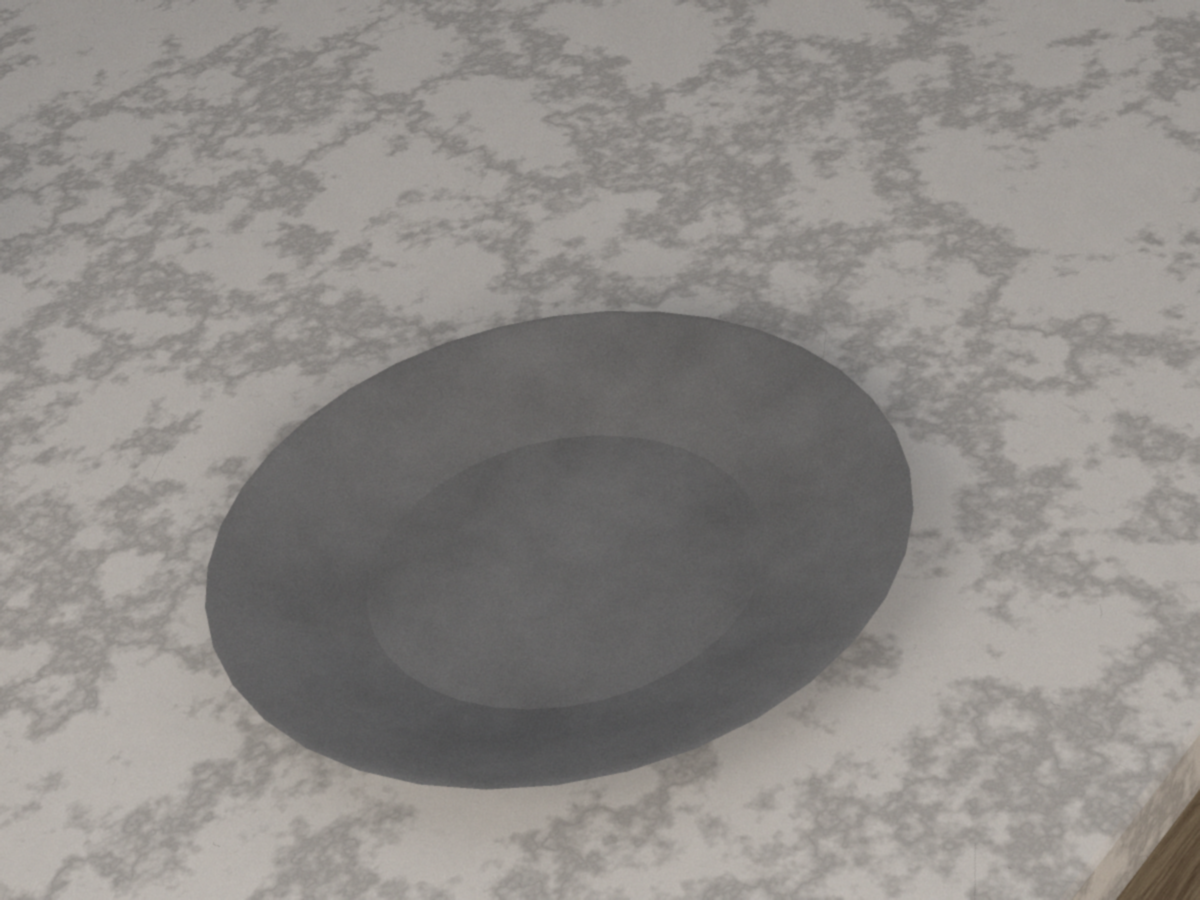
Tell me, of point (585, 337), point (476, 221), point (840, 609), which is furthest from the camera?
point (476, 221)

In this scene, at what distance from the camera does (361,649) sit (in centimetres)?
69.1

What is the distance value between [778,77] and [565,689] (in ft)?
1.344

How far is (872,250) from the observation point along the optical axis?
0.841m

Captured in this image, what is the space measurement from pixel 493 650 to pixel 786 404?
0.147 m

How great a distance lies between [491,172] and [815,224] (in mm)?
166

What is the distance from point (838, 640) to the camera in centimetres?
63.4

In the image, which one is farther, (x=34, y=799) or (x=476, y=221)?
(x=476, y=221)

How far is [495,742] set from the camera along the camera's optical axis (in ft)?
2.099

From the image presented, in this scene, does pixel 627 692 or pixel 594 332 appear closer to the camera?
pixel 627 692

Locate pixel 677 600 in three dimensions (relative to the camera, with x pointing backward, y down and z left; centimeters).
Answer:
(-68.9, 5.1, -2.6)

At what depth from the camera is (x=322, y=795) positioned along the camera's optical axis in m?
0.650

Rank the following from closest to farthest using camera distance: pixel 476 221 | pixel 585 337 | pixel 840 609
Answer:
pixel 840 609, pixel 585 337, pixel 476 221

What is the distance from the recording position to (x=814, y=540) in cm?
69.2

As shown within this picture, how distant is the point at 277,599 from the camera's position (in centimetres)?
70.5

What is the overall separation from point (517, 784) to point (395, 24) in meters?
0.581

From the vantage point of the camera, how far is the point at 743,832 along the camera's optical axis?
610 millimetres

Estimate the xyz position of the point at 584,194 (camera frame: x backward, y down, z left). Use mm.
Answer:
(-913, -115, 7)

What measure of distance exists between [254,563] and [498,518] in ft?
0.293

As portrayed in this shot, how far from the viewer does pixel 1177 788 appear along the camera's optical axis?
615mm

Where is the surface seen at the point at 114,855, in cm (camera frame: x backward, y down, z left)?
(-64.4, 12.9, 15.4)

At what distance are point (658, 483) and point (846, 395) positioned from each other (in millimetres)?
75
